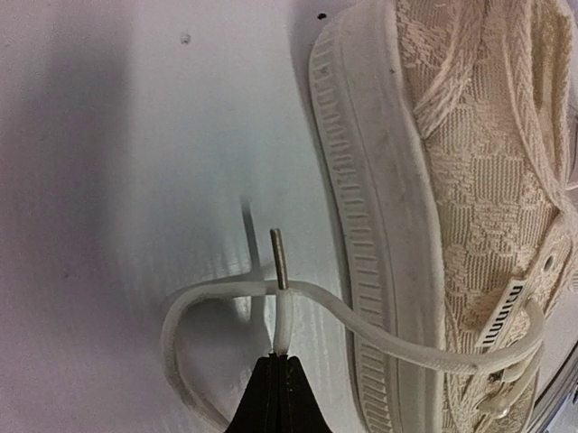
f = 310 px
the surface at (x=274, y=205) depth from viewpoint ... 11 cm
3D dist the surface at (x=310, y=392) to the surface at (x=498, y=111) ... 9 cm
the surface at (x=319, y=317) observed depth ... 11 cm
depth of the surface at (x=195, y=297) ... 10 cm
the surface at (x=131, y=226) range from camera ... 9 cm
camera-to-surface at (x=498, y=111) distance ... 6 cm
